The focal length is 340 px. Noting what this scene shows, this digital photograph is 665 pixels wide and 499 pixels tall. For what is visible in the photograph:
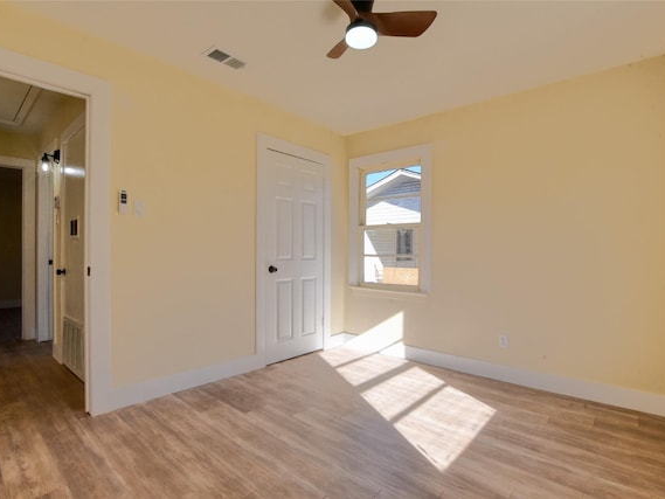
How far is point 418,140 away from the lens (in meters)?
3.57

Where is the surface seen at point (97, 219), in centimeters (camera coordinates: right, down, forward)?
(-159, -21, 238)

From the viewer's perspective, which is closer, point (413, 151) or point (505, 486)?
point (505, 486)

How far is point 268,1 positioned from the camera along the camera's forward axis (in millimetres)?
1949

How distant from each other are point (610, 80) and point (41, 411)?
15.7ft

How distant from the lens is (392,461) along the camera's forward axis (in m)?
1.88

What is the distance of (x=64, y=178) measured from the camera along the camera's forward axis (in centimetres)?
340

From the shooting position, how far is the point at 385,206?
3.96 metres

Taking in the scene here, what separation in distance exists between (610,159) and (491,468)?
7.69 feet

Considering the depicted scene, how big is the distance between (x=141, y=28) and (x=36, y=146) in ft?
10.8

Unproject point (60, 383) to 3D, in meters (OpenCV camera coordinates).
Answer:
(-2.29, 1.13, 2.96)

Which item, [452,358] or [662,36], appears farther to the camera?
[452,358]

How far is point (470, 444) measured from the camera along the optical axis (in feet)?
6.64

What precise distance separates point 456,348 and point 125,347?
9.23ft

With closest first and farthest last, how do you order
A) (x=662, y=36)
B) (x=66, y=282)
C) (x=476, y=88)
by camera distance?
(x=662, y=36) < (x=476, y=88) < (x=66, y=282)

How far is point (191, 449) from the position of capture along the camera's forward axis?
202 centimetres

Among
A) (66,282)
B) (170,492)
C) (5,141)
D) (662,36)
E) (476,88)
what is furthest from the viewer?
(5,141)

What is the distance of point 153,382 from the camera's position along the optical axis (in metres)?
2.66

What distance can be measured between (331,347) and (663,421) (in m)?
2.88

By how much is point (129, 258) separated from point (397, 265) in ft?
8.40

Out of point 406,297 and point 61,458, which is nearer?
point 61,458

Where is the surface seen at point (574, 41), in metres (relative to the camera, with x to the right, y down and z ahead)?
(1.59, -1.37, 2.22)

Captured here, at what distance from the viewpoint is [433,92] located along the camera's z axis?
3003mm
